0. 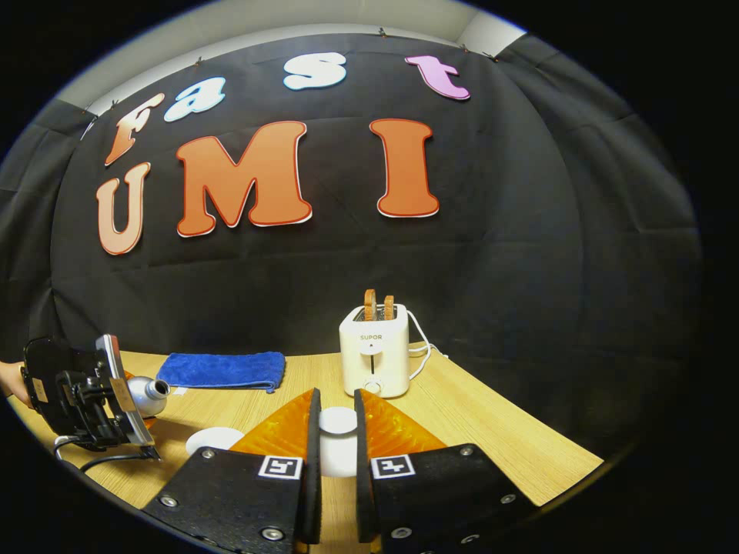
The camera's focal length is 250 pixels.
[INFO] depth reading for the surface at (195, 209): 48.4 cm
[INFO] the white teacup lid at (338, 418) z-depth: 10.8 cm
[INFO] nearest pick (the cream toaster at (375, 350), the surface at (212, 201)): The cream toaster at (375, 350)
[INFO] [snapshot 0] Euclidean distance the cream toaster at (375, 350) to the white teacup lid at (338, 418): 27.4 cm
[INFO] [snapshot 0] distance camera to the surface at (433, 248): 59.9 cm
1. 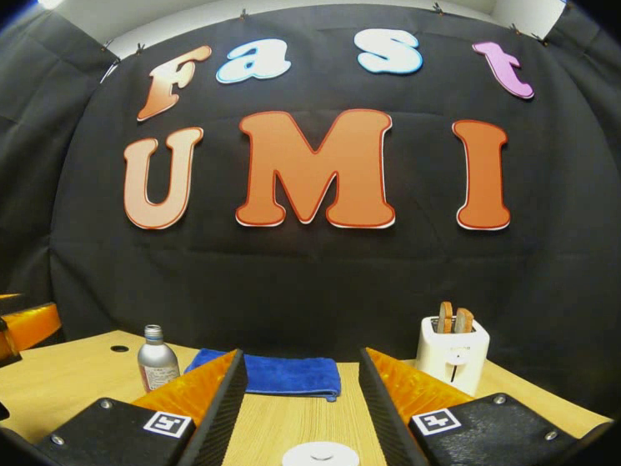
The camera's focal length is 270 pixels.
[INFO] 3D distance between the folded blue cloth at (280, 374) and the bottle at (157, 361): 32.1 cm
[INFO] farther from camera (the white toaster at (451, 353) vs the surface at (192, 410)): The white toaster at (451, 353)
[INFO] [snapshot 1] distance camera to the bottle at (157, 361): 24.8 cm
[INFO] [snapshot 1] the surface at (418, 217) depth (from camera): 55.5 cm
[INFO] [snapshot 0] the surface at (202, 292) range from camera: 52.5 cm
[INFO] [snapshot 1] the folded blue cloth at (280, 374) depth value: 49.3 cm
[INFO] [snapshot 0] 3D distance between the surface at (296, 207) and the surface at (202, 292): 34.6 cm
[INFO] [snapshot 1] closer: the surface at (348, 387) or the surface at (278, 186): The surface at (348, 387)
